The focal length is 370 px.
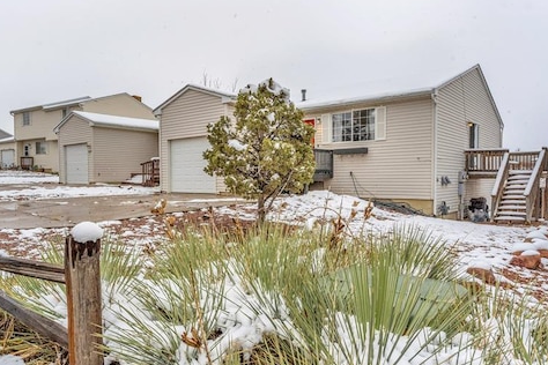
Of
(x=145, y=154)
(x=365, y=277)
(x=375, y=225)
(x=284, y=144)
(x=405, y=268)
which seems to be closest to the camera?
(x=365, y=277)

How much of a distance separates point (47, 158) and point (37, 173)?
1.67 metres

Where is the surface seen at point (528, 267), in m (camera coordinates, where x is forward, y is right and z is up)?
(5.24, 3.38, -1.14)

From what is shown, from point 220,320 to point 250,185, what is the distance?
15.3 ft

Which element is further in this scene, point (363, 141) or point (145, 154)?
point (145, 154)

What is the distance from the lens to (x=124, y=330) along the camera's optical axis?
6.21 ft

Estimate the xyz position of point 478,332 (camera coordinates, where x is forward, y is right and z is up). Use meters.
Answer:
(1.78, 0.94, -0.69)

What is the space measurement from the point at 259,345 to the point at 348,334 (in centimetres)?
44

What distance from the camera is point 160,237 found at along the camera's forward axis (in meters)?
5.55

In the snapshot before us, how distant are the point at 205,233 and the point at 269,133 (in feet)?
14.0

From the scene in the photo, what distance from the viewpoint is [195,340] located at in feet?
4.85

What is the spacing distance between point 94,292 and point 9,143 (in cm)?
3667

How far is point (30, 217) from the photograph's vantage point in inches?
275

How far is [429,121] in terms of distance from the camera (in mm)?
12531

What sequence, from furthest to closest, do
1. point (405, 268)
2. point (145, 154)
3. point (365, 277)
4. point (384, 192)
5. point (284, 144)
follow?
point (145, 154) > point (384, 192) > point (284, 144) > point (405, 268) > point (365, 277)

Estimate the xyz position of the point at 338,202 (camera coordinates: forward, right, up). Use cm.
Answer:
(1070, 178, -58)

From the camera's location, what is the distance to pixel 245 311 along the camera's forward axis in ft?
6.63

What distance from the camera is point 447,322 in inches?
69.0

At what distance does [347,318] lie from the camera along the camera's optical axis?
1626mm

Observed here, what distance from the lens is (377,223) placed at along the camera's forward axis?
8415 millimetres

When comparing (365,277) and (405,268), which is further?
(405,268)

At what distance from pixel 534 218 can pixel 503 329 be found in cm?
1279
